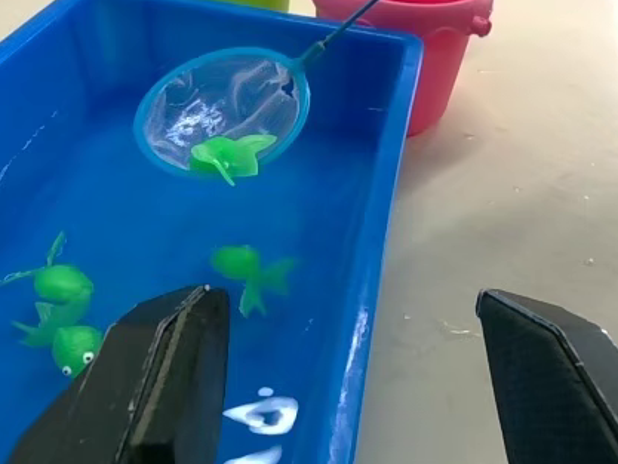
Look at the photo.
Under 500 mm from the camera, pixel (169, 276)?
yep
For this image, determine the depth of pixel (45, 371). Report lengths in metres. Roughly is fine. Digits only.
0.20
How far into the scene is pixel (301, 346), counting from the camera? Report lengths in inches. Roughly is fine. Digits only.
8
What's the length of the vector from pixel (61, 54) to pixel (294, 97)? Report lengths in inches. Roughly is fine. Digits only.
5
